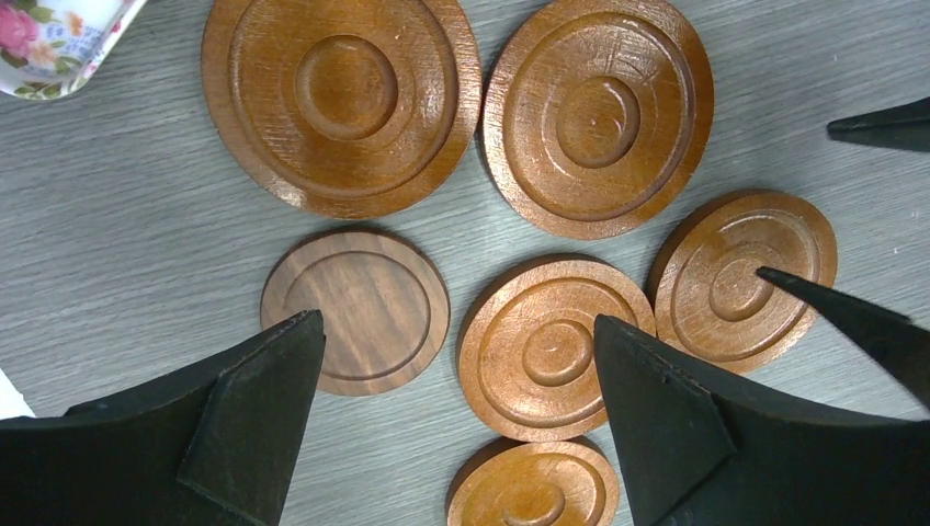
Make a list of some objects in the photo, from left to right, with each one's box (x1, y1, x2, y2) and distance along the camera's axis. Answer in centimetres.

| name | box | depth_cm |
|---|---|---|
| brown wooden coaster | [202, 0, 481, 219] | 19.7 |
| brown wooden coaster | [261, 231, 450, 396] | 23.2 |
| brown wooden coaster | [447, 439, 620, 526] | 29.2 |
| brown wooden coaster | [458, 259, 655, 442] | 25.7 |
| brown wooden coaster | [483, 0, 714, 239] | 21.7 |
| brown wooden coaster | [647, 190, 838, 373] | 26.2 |

